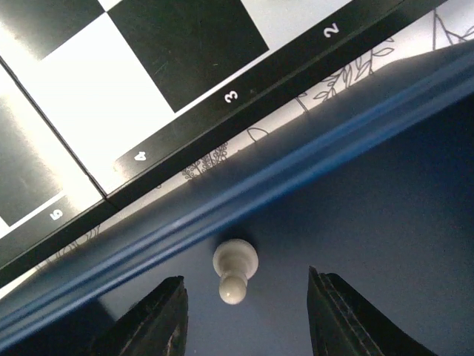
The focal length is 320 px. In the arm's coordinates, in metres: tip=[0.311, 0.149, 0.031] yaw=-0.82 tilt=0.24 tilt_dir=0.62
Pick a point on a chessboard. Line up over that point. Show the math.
Chessboard: at (92, 90)
Spot straight below the gripper: (253, 278)
Gap right in the picture ≈ -0.045 m
Gap up in the picture ≈ 0.059 m
Picture right, in the arm's axes = (cos(yaw), sin(yaw)) = (cos(-0.82), sin(-0.82)) = (0.682, -0.731)
Picture up, in the arm's axes = (-sin(yaw), cos(yaw)) = (0.731, 0.682)
Move = gap right · picture right + gap up · picture up = -0.045 · (0.682, -0.731) + 0.059 · (0.731, 0.682) = (0.012, 0.073) m
New position = tip + move = (0.311, 0.149) + (0.012, 0.073) = (0.323, 0.222) m
Distance to move = √(0.012² + 0.073²) = 0.074 m
Lined up already (within 0.02 m)? 0.074 ≥ 0.02, so no
